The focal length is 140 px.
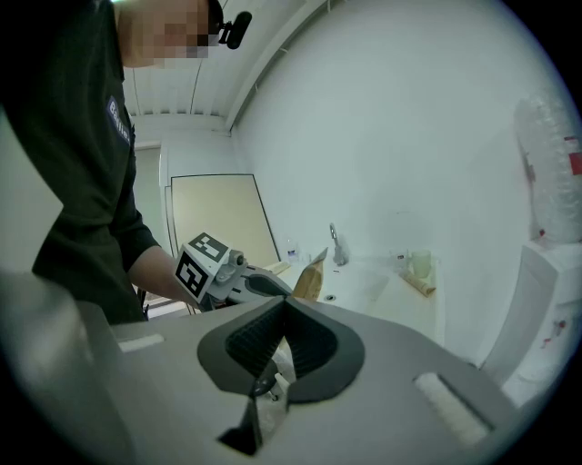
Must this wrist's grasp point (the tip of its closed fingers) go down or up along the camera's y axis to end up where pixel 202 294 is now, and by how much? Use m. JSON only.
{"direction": "down", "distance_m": 0.037}

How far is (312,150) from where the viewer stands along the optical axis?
877mm

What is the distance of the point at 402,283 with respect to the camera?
1.448ft

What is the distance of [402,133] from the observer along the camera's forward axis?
46.0 centimetres

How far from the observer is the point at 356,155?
66.7 centimetres

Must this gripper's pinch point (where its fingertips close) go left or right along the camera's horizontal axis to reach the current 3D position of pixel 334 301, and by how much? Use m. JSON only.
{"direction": "right", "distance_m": 0.240}

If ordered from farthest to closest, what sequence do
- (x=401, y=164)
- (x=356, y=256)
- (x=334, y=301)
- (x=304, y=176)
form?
(x=304, y=176), (x=356, y=256), (x=334, y=301), (x=401, y=164)

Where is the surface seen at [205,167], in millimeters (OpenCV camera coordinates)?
(-1100, -790, 1514)

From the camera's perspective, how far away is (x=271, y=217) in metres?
1.445

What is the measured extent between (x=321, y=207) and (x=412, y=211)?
1.791 ft

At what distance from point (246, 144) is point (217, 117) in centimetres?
92.7

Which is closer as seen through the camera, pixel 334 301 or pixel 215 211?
pixel 334 301

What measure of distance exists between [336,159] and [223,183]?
1.136 meters

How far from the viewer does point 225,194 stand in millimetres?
1322

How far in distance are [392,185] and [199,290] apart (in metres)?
0.797

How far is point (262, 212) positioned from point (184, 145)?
1.436 m

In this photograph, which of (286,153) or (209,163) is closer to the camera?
(286,153)

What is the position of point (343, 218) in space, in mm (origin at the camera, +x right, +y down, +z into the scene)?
(323, -64, 811)

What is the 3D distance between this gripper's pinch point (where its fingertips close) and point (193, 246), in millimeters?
145

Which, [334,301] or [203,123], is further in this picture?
[203,123]

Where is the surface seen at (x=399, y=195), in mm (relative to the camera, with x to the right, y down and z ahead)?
(521, -159, 546)

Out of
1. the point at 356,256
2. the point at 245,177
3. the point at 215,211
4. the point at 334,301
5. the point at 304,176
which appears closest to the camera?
the point at 334,301

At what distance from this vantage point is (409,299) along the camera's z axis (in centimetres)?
34.4

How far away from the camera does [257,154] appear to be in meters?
1.415

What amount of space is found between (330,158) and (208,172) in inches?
59.96

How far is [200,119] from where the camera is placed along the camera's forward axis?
153.1cm

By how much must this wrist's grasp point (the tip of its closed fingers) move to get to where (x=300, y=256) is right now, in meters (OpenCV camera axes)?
(0.087, 0.172, 0.987)
